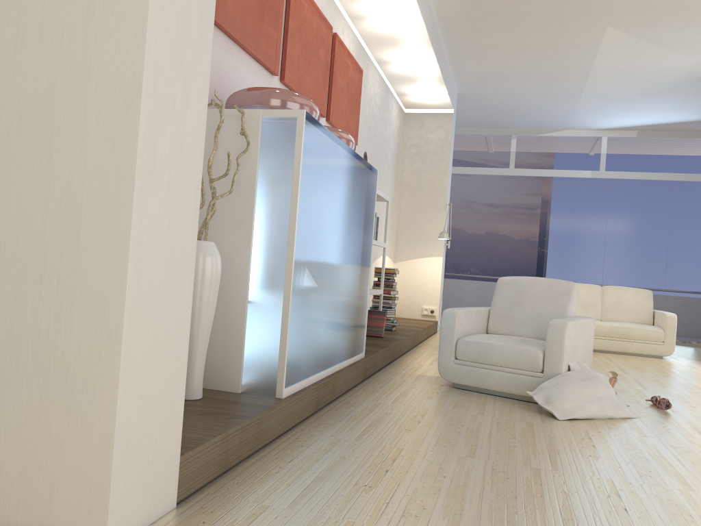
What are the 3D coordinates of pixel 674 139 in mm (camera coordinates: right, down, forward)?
(5657, -2157, 10595)

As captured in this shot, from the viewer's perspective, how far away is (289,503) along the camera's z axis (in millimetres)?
2064

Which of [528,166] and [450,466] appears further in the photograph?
[528,166]

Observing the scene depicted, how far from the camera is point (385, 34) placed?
622 centimetres

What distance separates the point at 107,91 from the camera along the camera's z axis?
1.66m

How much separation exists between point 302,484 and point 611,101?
334 inches

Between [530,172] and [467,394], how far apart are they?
24.9 feet

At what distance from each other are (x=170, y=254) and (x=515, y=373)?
2997 mm

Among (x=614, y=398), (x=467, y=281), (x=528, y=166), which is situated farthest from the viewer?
(x=528, y=166)

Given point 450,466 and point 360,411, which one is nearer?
point 450,466

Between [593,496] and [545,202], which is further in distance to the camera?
[545,202]

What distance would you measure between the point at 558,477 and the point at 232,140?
215 cm

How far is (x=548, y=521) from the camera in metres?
2.07

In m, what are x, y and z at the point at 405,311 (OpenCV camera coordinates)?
(0.81, 0.72, 8.88)

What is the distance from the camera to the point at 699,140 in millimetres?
10546

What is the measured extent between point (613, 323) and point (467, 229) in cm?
908

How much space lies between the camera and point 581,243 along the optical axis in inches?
422

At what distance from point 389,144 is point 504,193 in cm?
990

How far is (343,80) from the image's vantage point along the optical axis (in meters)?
5.71

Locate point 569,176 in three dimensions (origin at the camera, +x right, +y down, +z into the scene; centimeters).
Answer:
(390, -154, 1079)

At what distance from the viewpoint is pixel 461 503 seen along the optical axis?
2.18 metres

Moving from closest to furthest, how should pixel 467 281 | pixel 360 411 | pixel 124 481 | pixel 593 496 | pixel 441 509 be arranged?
pixel 124 481, pixel 441 509, pixel 593 496, pixel 360 411, pixel 467 281

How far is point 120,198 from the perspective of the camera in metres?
1.64
